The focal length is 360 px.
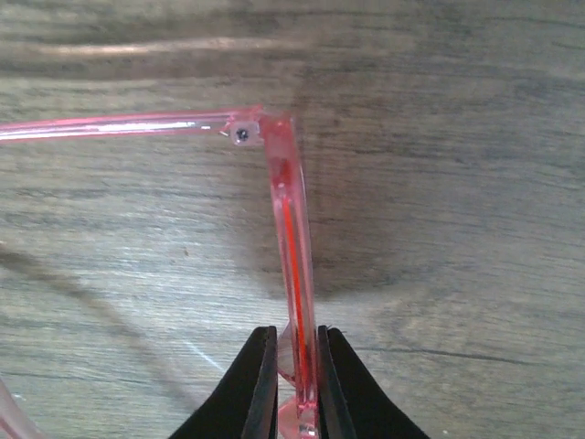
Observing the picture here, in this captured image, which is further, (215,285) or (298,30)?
(215,285)

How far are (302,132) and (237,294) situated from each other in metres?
0.05

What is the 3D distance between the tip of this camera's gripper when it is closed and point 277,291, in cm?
2.0

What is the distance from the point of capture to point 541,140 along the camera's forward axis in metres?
0.09

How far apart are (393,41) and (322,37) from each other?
17mm

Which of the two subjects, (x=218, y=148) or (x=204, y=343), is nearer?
(x=218, y=148)

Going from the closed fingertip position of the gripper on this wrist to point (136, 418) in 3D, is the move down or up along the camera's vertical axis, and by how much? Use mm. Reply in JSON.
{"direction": "down", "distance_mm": 40}

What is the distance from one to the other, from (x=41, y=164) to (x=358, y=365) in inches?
3.82

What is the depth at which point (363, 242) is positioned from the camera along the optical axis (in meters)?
0.10

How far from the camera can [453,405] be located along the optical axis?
124 mm

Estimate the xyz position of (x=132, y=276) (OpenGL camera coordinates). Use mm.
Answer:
(-49, -18, -109)

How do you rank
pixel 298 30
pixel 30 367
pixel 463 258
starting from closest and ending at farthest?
1. pixel 298 30
2. pixel 463 258
3. pixel 30 367

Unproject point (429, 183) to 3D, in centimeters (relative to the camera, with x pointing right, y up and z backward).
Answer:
(3.7, 1.0, -9.6)

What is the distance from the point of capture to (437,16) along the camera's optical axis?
0.08 meters

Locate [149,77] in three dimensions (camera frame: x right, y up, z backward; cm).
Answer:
(-3.5, 3.5, -8.8)

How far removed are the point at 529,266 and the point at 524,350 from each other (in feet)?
0.10

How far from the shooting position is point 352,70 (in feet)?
0.28

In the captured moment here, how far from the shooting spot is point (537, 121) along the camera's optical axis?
0.09 m

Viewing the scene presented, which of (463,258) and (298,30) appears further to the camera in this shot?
(463,258)

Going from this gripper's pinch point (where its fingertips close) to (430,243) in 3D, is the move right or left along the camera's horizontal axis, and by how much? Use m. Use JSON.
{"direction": "right", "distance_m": 0.038}

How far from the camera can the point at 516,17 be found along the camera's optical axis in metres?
0.08

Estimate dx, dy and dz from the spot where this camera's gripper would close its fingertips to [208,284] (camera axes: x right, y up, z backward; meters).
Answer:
(-0.027, 0.014, -0.014)

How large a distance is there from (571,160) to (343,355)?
7.8cm

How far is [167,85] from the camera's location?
0.09 meters

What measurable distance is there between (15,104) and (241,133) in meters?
0.06

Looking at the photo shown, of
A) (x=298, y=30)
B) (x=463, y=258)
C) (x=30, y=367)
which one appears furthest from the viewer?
(x=30, y=367)

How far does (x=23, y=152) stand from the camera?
0.315 ft
